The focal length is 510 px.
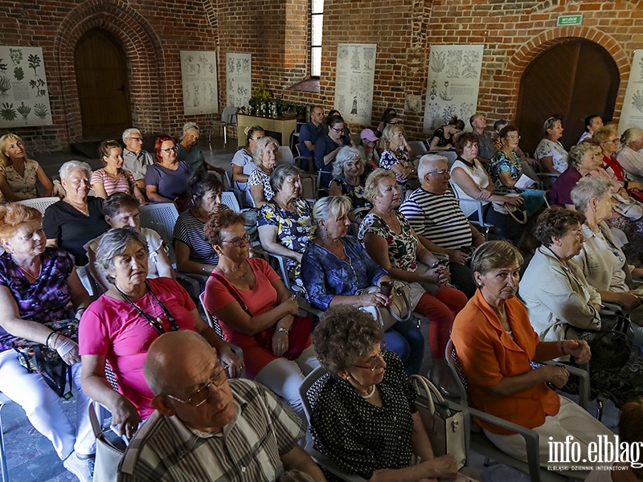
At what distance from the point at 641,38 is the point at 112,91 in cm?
902

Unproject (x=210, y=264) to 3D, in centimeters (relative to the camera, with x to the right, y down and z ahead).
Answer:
(-73, 16, 337)

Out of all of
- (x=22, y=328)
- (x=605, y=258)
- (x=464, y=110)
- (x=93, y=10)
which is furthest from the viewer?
(x=93, y=10)

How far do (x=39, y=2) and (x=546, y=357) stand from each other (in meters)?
9.50

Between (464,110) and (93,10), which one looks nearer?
(464,110)

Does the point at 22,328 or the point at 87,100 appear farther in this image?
the point at 87,100

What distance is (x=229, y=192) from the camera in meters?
4.21

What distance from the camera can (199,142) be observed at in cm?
1062

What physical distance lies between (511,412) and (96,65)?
400 inches

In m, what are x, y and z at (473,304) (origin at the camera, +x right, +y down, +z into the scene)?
(0.63, 0.26, 2.11)

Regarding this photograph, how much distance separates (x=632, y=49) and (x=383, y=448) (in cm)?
663

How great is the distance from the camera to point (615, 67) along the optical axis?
666cm

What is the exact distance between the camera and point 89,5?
9037 millimetres

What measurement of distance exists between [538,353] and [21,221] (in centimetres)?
253

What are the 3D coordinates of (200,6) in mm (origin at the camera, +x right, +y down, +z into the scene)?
(-2540, -4916, 10695)

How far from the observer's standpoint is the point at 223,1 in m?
10.7

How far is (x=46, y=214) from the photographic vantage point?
3.33 meters

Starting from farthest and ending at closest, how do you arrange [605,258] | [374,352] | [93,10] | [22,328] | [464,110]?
[93,10] > [464,110] > [605,258] > [22,328] > [374,352]

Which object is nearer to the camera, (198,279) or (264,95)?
(198,279)

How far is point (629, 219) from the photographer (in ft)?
15.4

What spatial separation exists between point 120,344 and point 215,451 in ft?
2.51

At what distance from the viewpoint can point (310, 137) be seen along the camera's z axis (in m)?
6.80

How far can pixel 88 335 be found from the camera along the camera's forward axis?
6.56 feet
